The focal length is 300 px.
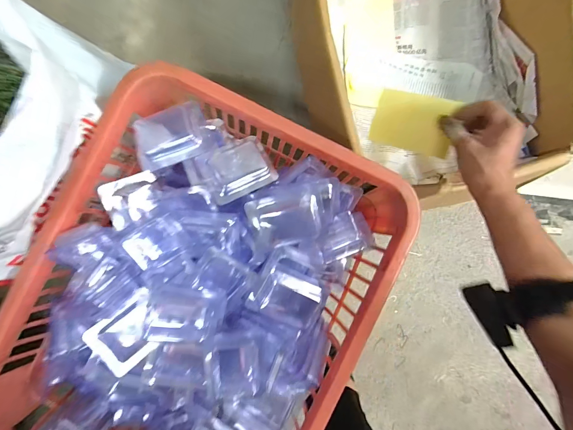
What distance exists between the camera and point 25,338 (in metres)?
0.355

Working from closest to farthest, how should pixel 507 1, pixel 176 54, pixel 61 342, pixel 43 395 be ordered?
1. pixel 61 342
2. pixel 43 395
3. pixel 507 1
4. pixel 176 54

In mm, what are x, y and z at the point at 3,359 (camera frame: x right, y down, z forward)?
(-324, 165, 339)

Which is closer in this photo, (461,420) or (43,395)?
(43,395)

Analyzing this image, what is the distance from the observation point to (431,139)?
1.369ft

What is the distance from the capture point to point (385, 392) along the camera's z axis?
2.471ft

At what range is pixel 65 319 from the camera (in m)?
0.342

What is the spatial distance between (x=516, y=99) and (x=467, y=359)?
2.124 ft

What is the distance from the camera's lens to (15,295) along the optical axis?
32.5 centimetres

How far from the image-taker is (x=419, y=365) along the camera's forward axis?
77.4 cm

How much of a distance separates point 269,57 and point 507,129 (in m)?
0.580

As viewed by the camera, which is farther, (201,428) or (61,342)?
(201,428)

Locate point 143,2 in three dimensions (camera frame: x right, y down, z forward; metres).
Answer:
(-0.344, -0.511, 0.713)

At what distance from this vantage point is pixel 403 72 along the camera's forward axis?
0.623 m

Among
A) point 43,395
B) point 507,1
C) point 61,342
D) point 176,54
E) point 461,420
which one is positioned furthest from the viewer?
point 461,420

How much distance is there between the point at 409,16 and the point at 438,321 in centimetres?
73.7

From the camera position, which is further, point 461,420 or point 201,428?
point 461,420

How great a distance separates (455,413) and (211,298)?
32.51 inches

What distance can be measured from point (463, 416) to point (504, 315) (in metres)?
0.717

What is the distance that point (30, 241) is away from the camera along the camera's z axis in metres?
0.337

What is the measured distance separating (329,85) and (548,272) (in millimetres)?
346

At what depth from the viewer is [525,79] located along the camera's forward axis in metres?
0.527

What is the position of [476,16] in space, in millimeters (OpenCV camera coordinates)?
(388, -406, 605)
